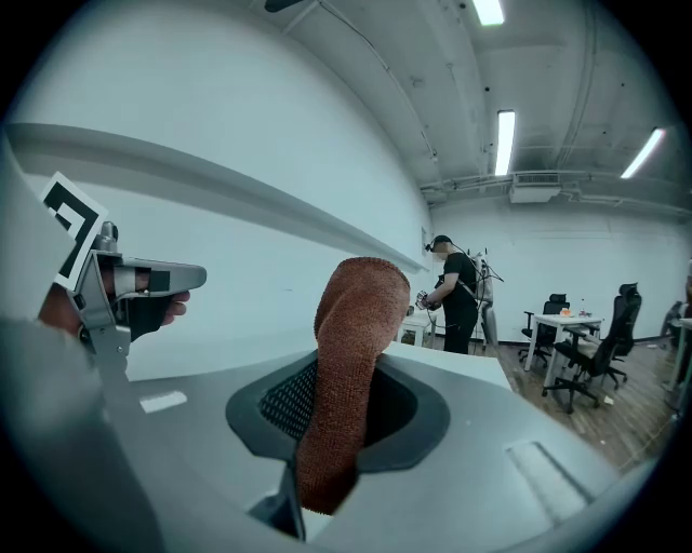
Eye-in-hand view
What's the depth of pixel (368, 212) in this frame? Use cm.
Approximately 133.2 cm
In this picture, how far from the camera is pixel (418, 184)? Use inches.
Approximately 108.2 in
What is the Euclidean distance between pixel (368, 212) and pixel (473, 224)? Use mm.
Approximately 2870 mm
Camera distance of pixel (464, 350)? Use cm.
Approximately 111.5 cm
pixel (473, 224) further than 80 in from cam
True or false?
True
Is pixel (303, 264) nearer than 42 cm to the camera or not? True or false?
False
